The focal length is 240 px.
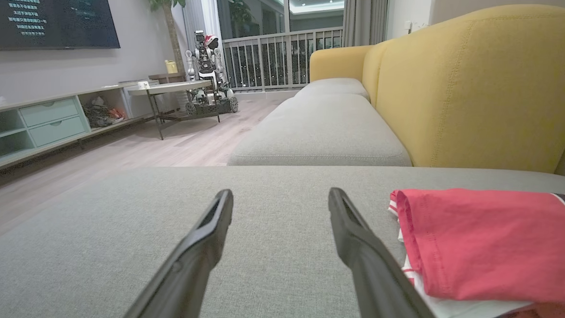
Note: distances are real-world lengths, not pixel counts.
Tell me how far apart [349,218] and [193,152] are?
1.88 meters

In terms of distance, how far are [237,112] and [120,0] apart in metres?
1.80

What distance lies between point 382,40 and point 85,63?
3592 millimetres

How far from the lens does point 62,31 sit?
2048 millimetres

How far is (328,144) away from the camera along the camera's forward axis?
71.0 cm

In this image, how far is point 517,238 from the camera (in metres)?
0.20

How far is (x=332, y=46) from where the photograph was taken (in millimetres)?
3827

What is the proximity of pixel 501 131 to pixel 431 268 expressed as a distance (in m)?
0.53

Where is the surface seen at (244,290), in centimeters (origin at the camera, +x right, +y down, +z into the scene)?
(-3.9, 13.5, 23.3)

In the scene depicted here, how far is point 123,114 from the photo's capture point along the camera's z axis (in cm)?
246.2

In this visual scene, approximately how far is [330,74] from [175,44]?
2.25 m

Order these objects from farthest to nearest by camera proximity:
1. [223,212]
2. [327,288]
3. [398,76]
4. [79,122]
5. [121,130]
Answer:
[121,130] → [79,122] → [398,76] → [327,288] → [223,212]

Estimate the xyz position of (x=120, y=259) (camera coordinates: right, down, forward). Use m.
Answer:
(-0.204, 0.127, 0.282)

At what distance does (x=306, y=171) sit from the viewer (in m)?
0.48

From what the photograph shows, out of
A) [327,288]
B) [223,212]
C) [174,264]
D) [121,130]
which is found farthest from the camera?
[121,130]

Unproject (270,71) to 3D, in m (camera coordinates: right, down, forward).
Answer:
(-0.204, -1.515, 4.205)

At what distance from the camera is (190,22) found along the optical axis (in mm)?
3843

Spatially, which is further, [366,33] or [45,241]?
[366,33]

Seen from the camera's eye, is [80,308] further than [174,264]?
Yes

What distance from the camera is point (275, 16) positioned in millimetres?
3946

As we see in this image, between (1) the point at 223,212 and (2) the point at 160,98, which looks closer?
(1) the point at 223,212

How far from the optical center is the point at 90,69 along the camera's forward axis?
2360 millimetres

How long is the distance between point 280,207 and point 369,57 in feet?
7.39
